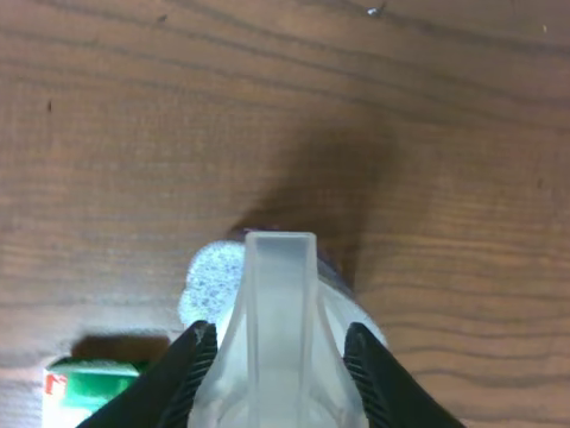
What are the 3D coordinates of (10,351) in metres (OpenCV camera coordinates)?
(-0.171, 0.085, 0.234)

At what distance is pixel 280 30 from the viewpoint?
0.764 feet

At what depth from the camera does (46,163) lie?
0.764 feet

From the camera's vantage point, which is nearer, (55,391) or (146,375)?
(146,375)

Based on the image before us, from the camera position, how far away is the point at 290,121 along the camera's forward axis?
234mm

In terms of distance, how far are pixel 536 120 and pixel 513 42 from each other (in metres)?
0.049

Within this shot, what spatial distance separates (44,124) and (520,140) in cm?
29.1

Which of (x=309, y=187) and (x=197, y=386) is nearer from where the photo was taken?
(x=197, y=386)

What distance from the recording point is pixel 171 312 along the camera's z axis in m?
0.234

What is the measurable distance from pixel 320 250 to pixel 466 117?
4.70 inches

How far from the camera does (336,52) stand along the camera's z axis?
0.765 ft

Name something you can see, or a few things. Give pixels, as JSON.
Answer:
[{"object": "translucent bottle", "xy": [279, 321]}]

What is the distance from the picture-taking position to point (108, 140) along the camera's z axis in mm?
233

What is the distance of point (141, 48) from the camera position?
232mm

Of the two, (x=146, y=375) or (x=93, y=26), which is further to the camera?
(x=93, y=26)

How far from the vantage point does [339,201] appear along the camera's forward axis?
23.4 centimetres

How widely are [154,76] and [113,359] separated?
176mm

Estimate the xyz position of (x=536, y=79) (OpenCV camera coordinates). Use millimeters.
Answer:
(152, -82, 234)
